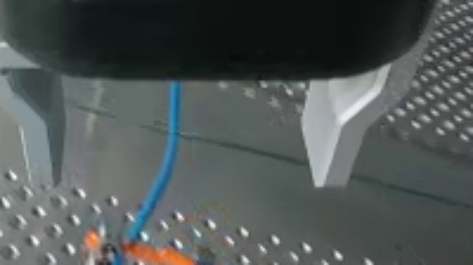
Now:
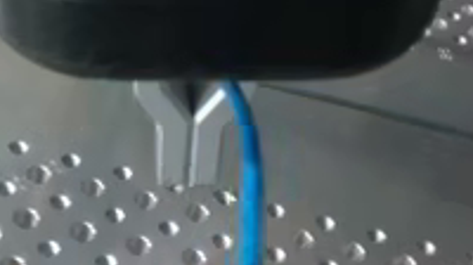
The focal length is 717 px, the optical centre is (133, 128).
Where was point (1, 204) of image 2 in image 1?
[1, 213]
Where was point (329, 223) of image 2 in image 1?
[214, 225]
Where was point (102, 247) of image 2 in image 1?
[66, 240]
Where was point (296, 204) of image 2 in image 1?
[193, 213]
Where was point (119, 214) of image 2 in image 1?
[77, 219]
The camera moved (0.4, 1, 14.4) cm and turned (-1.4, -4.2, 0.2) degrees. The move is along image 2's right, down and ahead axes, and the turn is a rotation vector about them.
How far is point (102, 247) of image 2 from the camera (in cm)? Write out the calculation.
Same point in image 1: (66, 240)
Lens distortion: small
With the camera's turn undone = (66, 240) rotated by (1.4, 4.2, -0.2) degrees = (119, 222)
Shift in y = 222 - 247 = -25 px
Pixels from centre = 222 - 128 = 94 px
Depth = (focal length × move down - pixels from centre × move ahead) / shift = (717 × 1 - 94 × 14.4) / (-25) = (717 - 1353.6) / (-25) = -636.6 / (-25) = 25.5 cm
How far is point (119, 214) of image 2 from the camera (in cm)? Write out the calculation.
Same point in image 1: (77, 219)
Lens distortion: small
With the camera's turn undone = (77, 219) rotated by (1.4, 4.2, -0.2) degrees = (130, 201)
Shift in y = 201 - 214 = -13 px
Pixels from centre = 201 - 128 = 73 px
Depth = (focal length × move down - pixels from centre × move ahead) / shift = (717 × 1 - 73 × 14.4) / (-13) = (717 - 1051.2) / (-13) = -334.2 / (-13) = 25.7 cm
